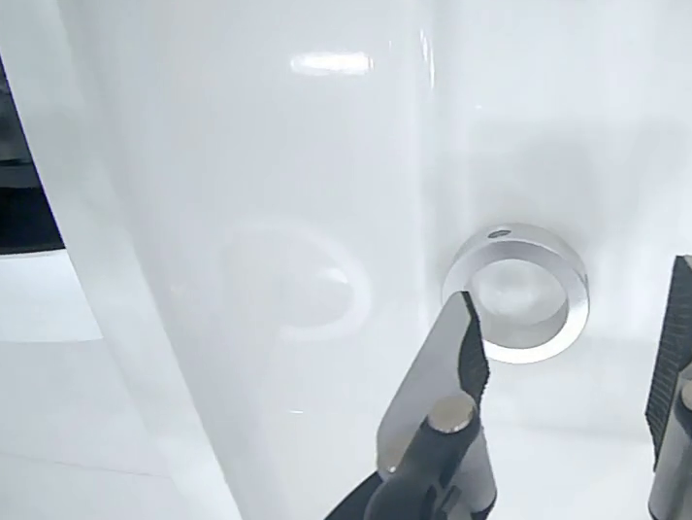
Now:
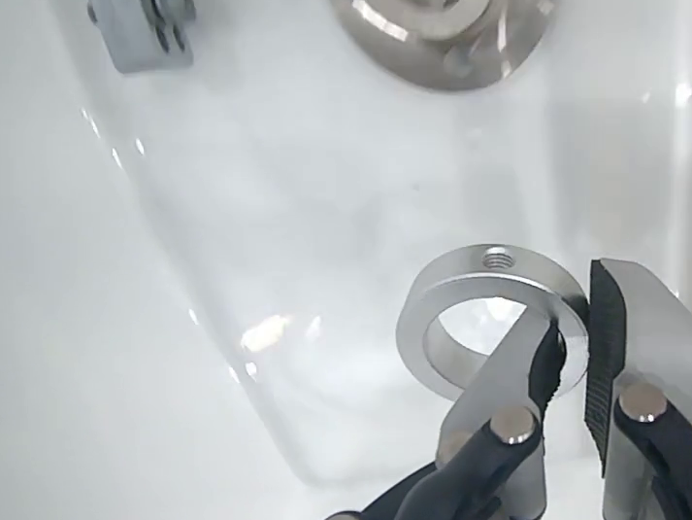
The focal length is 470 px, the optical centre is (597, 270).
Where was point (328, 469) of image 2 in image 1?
hidden
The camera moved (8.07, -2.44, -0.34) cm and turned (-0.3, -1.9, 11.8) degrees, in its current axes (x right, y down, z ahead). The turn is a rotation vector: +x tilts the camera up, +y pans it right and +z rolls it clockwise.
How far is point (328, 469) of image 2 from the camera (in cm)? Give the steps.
Match in image 1: hidden, so can't triangulate
Depth ≈ 20.7 cm
